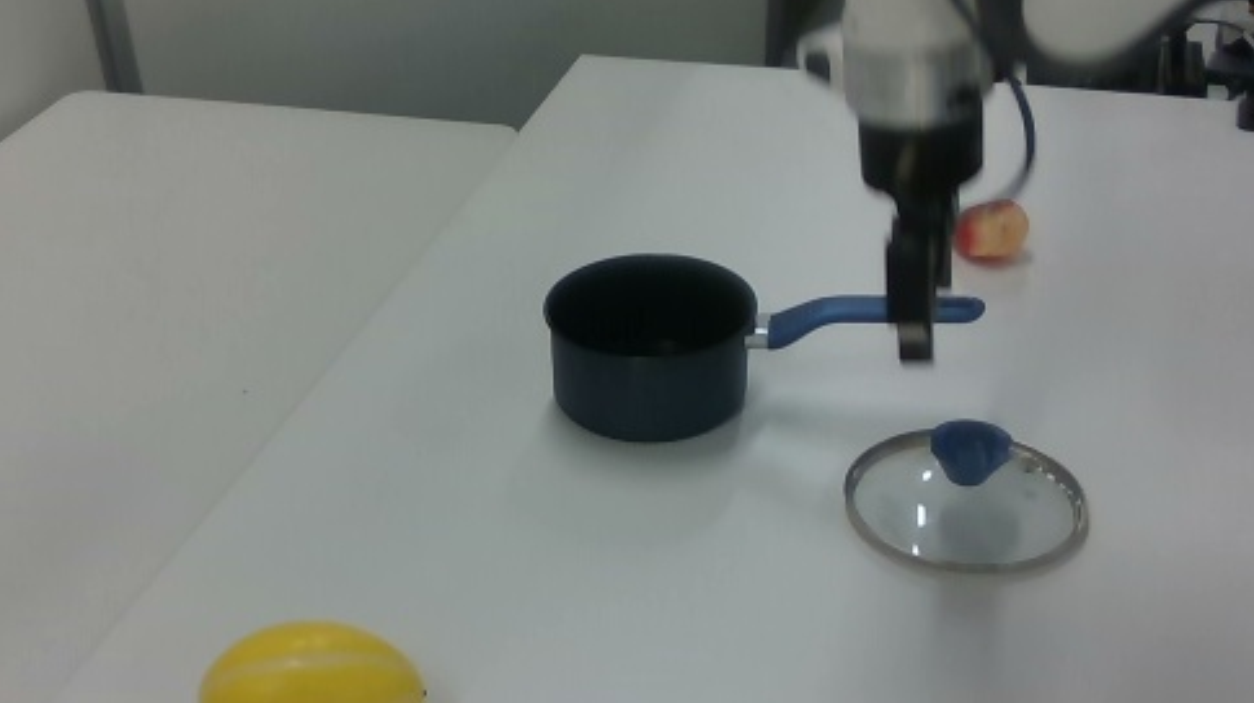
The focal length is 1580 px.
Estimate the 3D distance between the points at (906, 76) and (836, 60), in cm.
5.8
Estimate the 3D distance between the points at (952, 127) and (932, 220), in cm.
6.1
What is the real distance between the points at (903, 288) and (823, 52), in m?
0.156
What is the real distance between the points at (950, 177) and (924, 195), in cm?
1.8
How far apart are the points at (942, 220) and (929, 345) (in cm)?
8.0
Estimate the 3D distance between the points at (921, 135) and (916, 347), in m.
0.141
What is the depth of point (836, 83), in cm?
98.0
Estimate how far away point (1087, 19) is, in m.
0.790
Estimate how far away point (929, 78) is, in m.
0.918
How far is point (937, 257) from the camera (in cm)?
100.0
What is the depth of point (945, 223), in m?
0.999
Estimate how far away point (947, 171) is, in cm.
96.3
